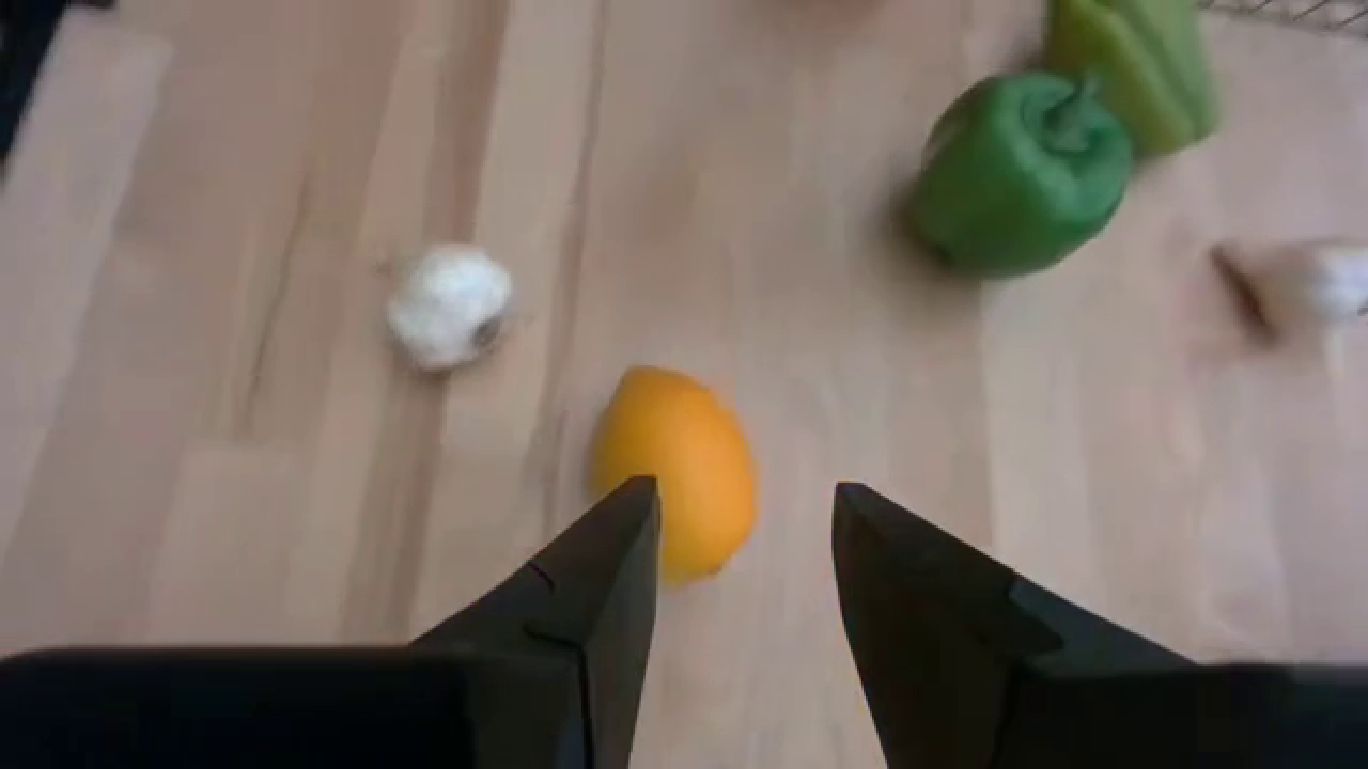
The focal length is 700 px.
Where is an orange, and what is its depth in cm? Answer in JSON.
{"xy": [678, 468], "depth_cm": 23.2}
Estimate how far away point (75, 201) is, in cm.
27.7
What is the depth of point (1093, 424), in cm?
31.8
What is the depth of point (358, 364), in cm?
27.6
